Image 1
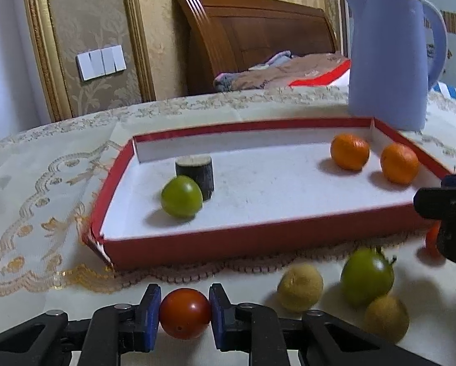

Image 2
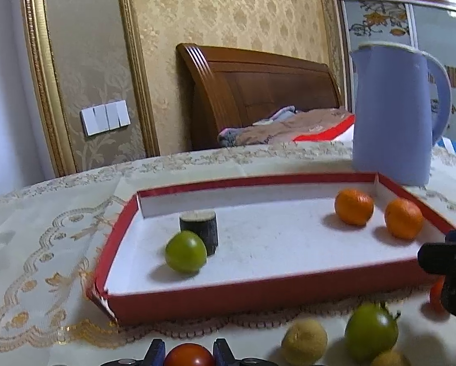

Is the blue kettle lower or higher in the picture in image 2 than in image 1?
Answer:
lower
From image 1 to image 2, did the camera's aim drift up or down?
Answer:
up
